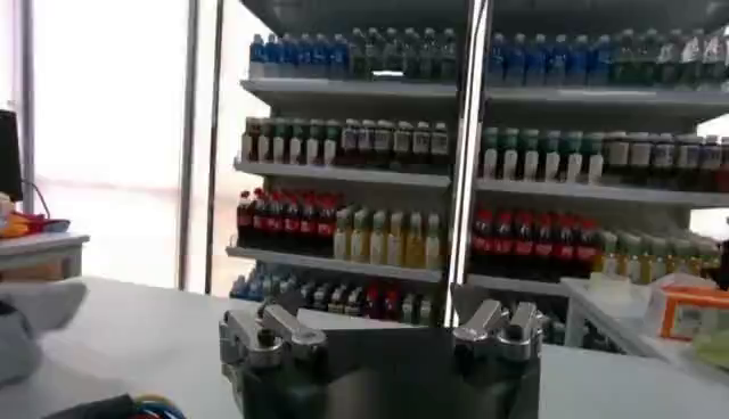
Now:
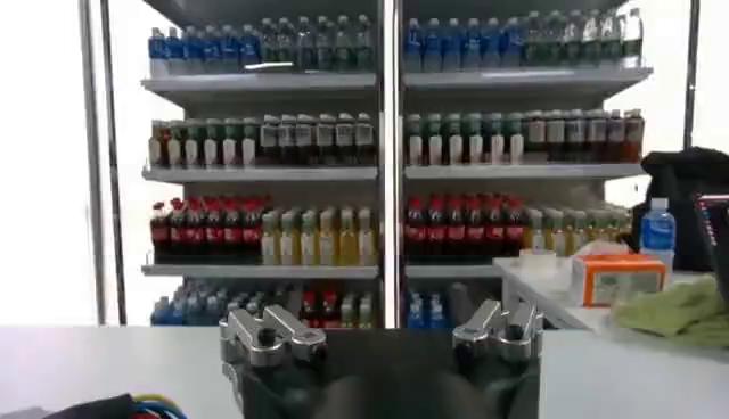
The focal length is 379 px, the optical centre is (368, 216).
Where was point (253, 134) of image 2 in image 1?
[335, 136]
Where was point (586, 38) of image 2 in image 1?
[685, 58]
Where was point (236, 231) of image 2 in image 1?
[311, 224]
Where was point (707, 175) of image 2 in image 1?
out of view
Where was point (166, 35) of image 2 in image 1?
[265, 41]
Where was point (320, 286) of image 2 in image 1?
[384, 284]
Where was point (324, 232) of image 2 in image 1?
[392, 234]
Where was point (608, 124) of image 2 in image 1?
[702, 151]
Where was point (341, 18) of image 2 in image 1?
[427, 31]
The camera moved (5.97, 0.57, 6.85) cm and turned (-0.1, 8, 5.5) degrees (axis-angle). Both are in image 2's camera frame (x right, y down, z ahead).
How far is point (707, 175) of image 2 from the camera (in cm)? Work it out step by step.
Same point in image 1: out of view, so can't triangulate
Depth by eye ≈ 103.7 cm
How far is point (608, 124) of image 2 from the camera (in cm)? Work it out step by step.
Same point in image 1: (702, 151)
Lens distortion: small
Corrected for the turn = (702, 151) rotated by (0.1, -8, -5.5) degrees = (611, 131)
Shift in y = 131 - 124 = 7 px, too small to triangulate
Depth by eye ≈ 131.7 cm
